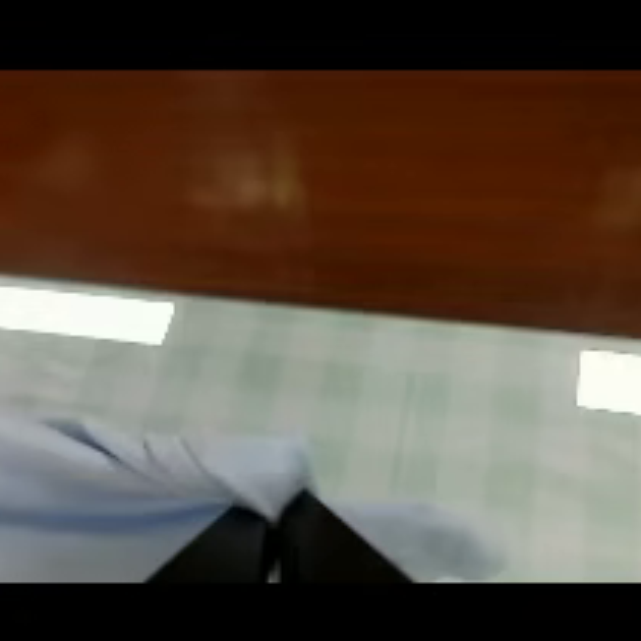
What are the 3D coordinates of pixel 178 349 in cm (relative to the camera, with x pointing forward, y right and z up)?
(67.2, -13.8, -2.8)

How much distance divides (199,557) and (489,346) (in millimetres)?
534

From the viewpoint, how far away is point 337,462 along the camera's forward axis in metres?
0.587

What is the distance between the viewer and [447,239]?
2.229 feet

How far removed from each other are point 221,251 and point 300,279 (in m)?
0.088

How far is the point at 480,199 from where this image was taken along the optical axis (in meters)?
0.656

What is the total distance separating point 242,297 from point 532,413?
30.1cm

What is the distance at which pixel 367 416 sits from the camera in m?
0.611

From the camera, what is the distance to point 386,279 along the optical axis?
2.307 feet

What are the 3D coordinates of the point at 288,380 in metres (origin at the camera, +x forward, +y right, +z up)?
(0.640, -0.029, -0.055)

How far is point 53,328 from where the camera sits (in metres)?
0.705

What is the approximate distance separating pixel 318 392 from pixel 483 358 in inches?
5.89

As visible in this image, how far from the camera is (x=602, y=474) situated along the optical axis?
0.563 m

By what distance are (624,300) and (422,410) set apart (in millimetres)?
216

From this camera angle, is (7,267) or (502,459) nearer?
(502,459)

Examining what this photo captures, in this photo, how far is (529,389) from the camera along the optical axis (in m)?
0.613

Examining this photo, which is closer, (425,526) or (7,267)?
(425,526)

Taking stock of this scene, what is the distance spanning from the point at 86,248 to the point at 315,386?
12.24 inches

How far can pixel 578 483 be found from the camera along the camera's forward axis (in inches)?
22.04

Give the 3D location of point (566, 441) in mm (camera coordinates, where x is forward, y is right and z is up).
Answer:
(582, 200, -99)
